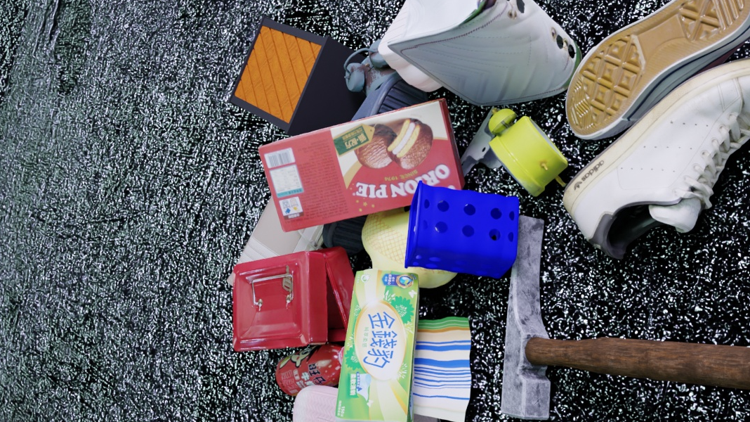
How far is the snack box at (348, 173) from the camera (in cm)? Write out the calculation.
Endpoints: (270, 191), (455, 144)
Physical size ≈ 23.6 cm
Size in the image = √((455 − 270)² + (191 − 144)²) = 191 px
Focal length ≈ 640 px
Depth = focal length × physical size ÷ size in the image = 640 × 23.6 ÷ 191 = 79.1 cm
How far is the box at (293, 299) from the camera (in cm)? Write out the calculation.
Endpoints: (233, 299), (351, 299)
Physical size ≈ 16.2 cm
Size in the image = 351 − 233 = 118 px
Depth = focal length × physical size ÷ size in the image = 640 × 16.2 ÷ 118 = 87.9 cm
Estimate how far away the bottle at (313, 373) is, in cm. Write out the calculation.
Endpoints: (275, 376), (341, 359)
Physical size ≈ 9.4 cm
Size in the image = √((341 − 275)² + (376 − 359)²) = 68 px
Depth = focal length × physical size ÷ size in the image = 640 × 9.4 ÷ 68 = 88.5 cm
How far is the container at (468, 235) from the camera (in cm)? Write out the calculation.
Endpoints: (408, 223), (518, 236)
Physical size ≈ 12.5 cm
Size in the image = √((518 − 408)² + (236 − 223)²) = 111 px
Depth = focal length × physical size ÷ size in the image = 640 × 12.5 ÷ 111 = 72.1 cm
